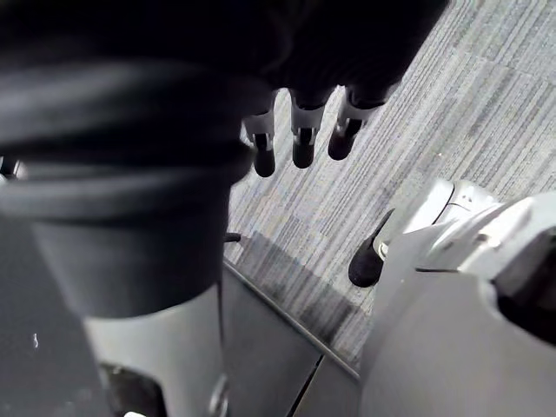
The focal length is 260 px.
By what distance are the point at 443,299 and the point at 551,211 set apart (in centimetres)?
6.1

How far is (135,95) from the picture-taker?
0.131 ft

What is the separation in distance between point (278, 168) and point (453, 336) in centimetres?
62.6

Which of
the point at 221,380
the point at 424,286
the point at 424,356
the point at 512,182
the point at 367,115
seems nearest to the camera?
the point at 221,380

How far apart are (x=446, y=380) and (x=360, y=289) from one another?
0.553 meters

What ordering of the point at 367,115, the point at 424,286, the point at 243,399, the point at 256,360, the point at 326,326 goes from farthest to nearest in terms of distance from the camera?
the point at 326,326, the point at 256,360, the point at 243,399, the point at 367,115, the point at 424,286

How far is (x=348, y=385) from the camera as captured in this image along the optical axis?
1.140 feet

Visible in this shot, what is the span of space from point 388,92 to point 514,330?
0.100 m

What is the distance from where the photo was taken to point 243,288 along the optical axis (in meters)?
0.435

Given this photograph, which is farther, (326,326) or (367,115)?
(326,326)

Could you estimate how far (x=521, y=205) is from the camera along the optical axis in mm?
125

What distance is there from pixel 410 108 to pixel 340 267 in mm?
381

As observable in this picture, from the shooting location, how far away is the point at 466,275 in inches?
4.20

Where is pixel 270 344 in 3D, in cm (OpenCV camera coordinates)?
(0.0, 16.3, 34.0)

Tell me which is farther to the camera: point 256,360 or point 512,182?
point 512,182

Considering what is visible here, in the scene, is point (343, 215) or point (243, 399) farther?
point (343, 215)

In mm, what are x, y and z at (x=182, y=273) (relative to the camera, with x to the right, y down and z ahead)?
(-18, 11, 55)

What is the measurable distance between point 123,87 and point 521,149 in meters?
0.662

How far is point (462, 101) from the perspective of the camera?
51.7cm

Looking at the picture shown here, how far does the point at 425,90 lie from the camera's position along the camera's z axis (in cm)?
54.6

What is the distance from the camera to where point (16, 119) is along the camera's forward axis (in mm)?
37

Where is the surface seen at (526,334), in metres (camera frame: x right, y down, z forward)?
(0.075, 0.034, 0.075)

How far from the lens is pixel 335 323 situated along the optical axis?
626 millimetres
